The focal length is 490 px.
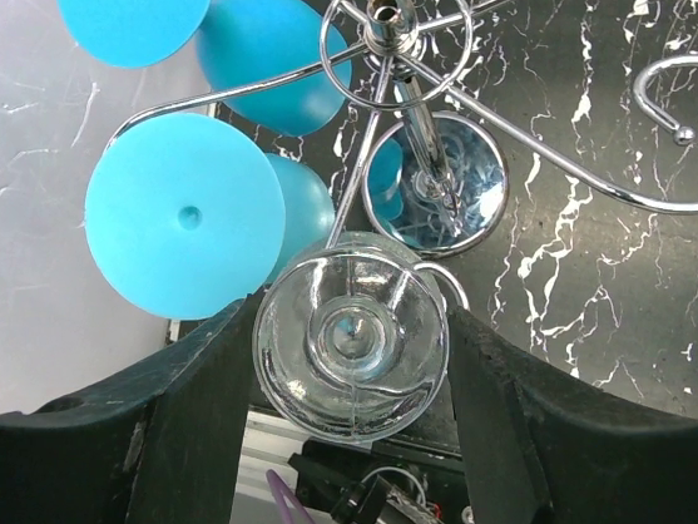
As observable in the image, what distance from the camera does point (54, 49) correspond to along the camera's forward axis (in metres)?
0.375

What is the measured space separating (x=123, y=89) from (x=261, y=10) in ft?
0.847

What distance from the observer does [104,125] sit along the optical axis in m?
0.438

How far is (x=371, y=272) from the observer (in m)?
0.137

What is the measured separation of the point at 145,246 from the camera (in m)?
0.183

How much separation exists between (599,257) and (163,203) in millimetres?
408

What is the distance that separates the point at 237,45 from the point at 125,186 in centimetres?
11.3

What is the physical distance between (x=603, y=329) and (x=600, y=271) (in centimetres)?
5.4

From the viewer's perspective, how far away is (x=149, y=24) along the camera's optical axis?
189 mm

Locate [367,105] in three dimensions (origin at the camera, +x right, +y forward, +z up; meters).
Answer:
(0.007, 0.180, 0.058)

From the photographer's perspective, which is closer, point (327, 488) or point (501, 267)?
point (501, 267)

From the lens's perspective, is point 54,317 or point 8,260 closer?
point 8,260

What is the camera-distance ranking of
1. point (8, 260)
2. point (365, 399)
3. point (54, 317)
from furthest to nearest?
point (54, 317) > point (8, 260) > point (365, 399)

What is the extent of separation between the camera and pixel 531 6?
473 millimetres

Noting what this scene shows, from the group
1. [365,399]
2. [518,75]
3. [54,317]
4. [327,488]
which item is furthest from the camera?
[327,488]

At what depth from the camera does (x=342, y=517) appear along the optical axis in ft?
1.243

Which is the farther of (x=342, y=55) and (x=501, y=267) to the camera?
(x=501, y=267)

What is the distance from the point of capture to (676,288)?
1.438 ft

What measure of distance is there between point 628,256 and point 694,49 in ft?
0.658

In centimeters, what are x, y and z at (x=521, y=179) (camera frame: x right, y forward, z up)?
(16.8, 47.2, 8.0)

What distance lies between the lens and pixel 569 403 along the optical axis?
76 millimetres

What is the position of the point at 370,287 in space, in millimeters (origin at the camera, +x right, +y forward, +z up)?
(6, 136, -7)

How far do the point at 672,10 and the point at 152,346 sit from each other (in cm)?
63.6
